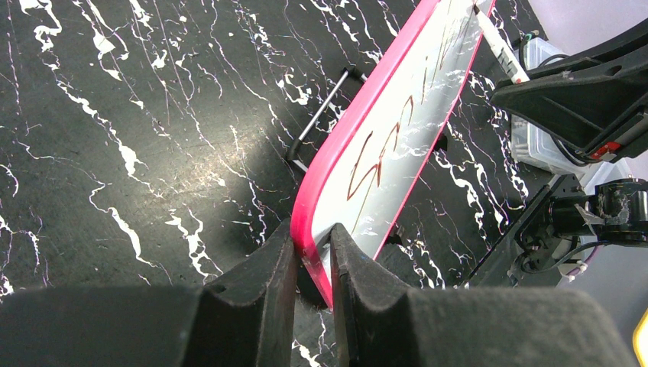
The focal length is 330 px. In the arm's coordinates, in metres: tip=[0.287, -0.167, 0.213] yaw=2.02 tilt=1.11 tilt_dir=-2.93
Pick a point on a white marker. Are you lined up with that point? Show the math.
White marker: at (503, 53)
Going straight down, the gripper lands at: (229, 237)
Error right in the image ~ 0.163 m
Error up in the image ~ 0.135 m
Image right, in the arm's axes = (cos(yaw), sin(yaw)) = (cos(2.02), sin(2.02)) = (-0.434, 0.901)
Image up, in the arm's axes = (-sin(yaw), cos(yaw)) = (-0.901, -0.434)
Move = error right * image right + error up * image up = 0.163 * (-0.434, 0.901) + 0.135 * (-0.901, -0.434) = (-0.192, 0.088) m
New position = tip + move = (0.287, -0.167) + (-0.192, 0.088) = (0.095, -0.079) m
Distance to move = sqrt((-0.192)**2 + 0.088**2) = 0.211 m
Lined up (within 0.02 m)? 0.211 >= 0.02, so no
